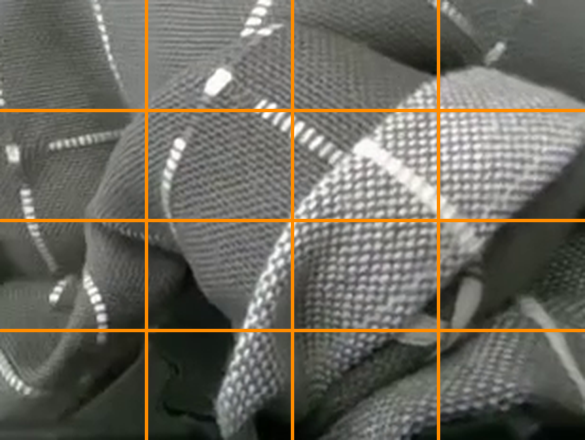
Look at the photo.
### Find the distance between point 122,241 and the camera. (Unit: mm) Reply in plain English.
74mm.

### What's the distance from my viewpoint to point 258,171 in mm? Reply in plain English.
It's about 65mm away.

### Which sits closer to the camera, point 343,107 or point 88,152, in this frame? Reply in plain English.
Point 343,107 is closer to the camera.

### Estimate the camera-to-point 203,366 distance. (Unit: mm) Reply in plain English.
Close to 70mm.

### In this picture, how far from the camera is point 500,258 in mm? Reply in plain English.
66mm or so.

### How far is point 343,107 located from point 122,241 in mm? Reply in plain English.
~31mm

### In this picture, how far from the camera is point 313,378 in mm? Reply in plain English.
62mm.

